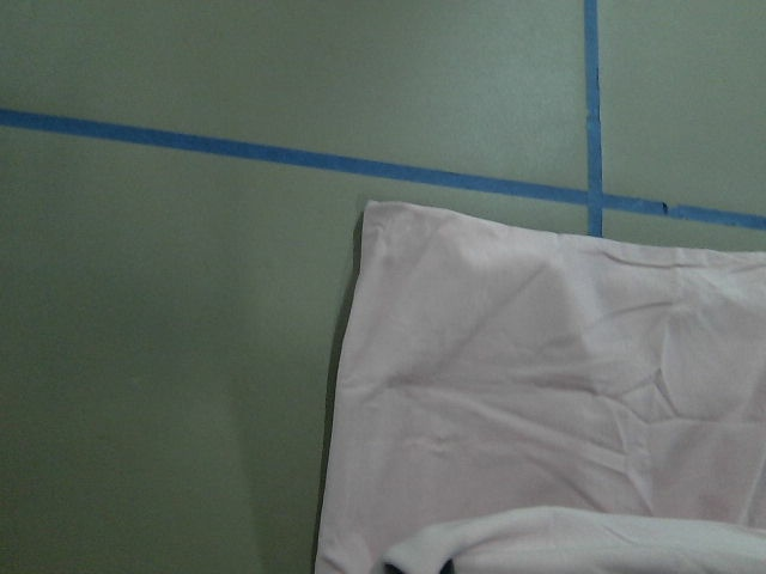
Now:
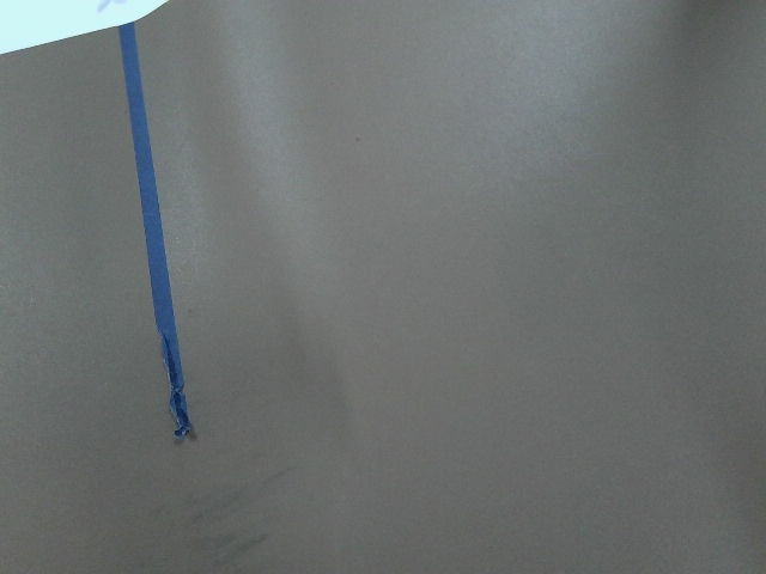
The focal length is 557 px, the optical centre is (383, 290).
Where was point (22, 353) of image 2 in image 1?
out of view
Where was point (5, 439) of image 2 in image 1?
out of view
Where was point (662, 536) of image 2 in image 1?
[308, 79]
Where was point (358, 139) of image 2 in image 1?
out of view
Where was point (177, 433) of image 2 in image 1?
out of view
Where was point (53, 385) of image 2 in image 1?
out of view
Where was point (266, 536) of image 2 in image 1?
out of view
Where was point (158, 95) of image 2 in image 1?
out of view
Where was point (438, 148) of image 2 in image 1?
out of view
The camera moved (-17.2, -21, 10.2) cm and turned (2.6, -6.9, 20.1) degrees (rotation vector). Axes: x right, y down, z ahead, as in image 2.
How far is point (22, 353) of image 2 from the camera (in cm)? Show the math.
Match in image 1: out of view, so can't triangulate
Depth: about 29.5 cm
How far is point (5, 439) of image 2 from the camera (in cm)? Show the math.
Match in image 1: out of view, so can't triangulate
Depth: about 28.3 cm
